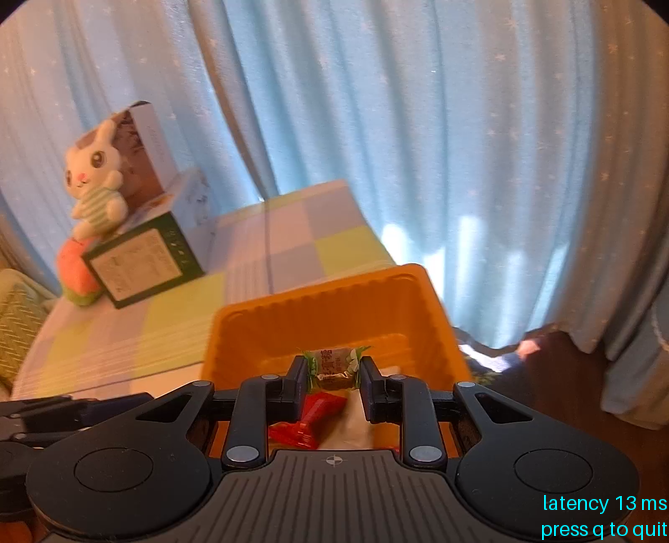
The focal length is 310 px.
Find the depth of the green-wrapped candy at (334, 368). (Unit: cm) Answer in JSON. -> {"result_cm": 13.6}
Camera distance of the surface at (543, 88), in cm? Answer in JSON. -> {"result_cm": 43.9}
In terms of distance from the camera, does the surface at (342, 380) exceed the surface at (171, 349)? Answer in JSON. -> {"result": false}
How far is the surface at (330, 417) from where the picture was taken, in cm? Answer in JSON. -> {"result_cm": 24.3}
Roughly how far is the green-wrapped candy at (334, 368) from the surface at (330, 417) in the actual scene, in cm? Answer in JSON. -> {"result_cm": 12.8}
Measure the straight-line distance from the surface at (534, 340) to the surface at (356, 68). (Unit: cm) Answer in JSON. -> {"result_cm": 111.2}
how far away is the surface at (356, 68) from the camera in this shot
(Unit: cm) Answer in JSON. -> {"result_cm": 52.1}
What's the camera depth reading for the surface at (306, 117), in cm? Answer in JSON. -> {"result_cm": 62.1}
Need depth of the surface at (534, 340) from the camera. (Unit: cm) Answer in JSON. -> {"result_cm": 103.8}
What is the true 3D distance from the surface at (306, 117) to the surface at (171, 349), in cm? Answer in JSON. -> {"result_cm": 54.5}
